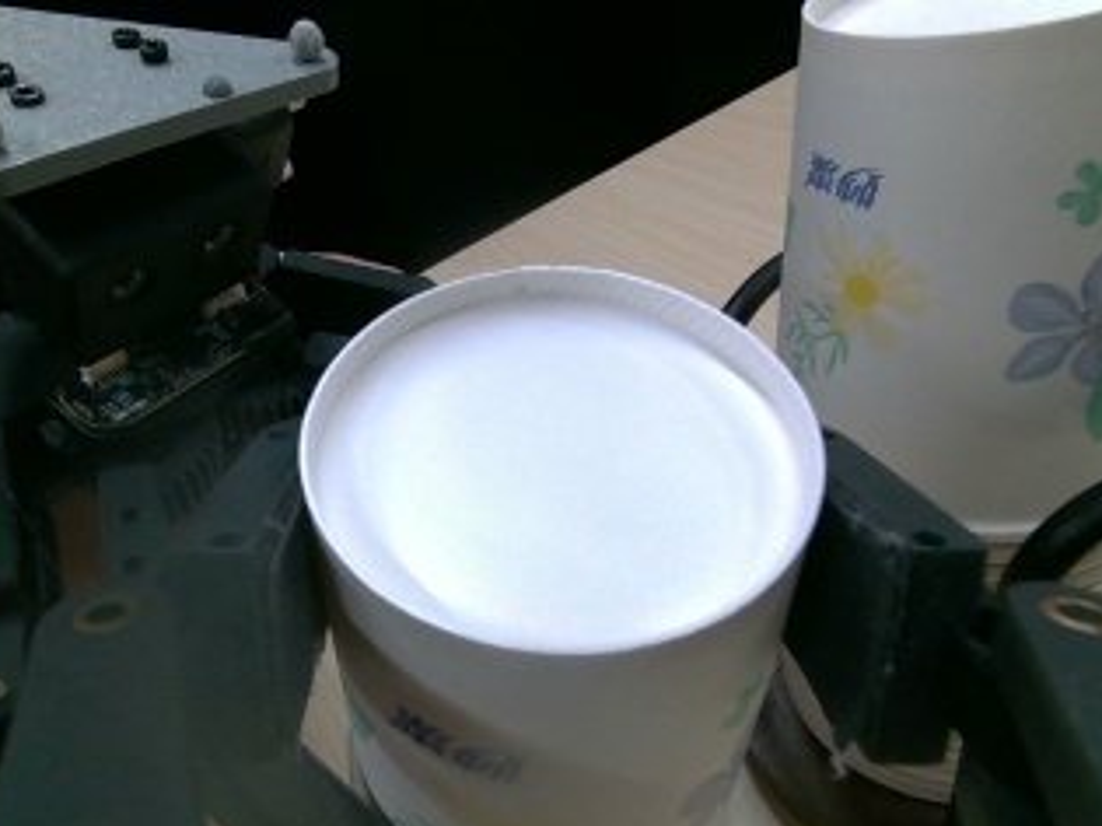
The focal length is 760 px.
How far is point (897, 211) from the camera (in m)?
0.11
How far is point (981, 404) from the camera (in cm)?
11.6
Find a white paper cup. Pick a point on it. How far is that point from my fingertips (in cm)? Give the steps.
Where the fingertips would meet: at (538, 463), depth ≈ 11.2 cm
White paper cup: at (564, 449), depth ≈ 8.2 cm
Forward = object depth - fingertip depth = 8.2 - 11.2 = -3.0 cm
Right of the fingertips ≈ 0.1 cm
Down from the fingertips ≈ -0.3 cm
Total distance = sqrt(forward^2 + right^2 + down^2) = sqrt((-3.0)^2 + 0.1^2 + (-0.3)^2) = 3.0 cm
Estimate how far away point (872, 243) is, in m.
0.11
